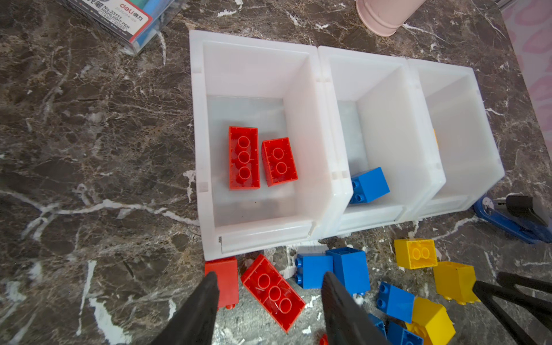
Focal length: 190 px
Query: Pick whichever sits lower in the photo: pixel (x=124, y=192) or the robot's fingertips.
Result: the robot's fingertips
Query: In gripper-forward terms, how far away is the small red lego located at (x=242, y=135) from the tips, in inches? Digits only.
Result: 6.0
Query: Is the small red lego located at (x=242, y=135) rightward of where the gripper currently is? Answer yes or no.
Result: no
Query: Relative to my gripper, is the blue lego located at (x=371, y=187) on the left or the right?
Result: right
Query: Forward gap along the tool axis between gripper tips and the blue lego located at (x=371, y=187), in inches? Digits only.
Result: 5.5
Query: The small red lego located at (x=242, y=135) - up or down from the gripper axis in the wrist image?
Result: up
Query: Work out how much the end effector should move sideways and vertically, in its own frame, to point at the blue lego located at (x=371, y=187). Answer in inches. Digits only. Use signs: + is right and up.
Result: [5.0, -1.3]
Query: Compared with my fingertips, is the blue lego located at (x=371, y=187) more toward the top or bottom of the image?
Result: top
